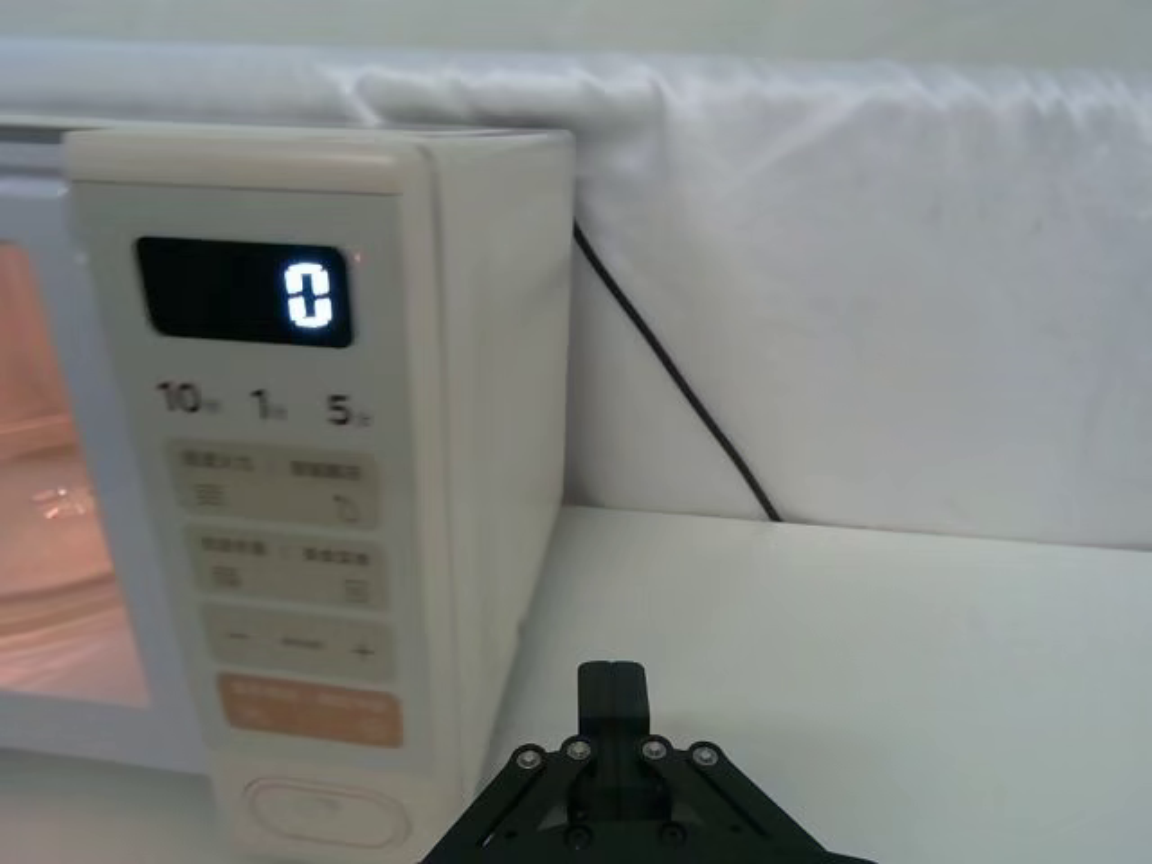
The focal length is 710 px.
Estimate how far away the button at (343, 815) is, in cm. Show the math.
Actual span ≈ 5.8 cm
Edge pixels: (246, 801), (412, 826)
Span in the image = sqrt((412 - 246)^2 + (826 - 801)^2) = 168 px
Distance from the camera = focal length * actual span / span in the image = 710 * 5.8 / 168 = 24.5 cm
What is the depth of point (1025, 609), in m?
0.429
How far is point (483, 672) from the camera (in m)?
0.271
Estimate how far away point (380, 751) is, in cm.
22.3
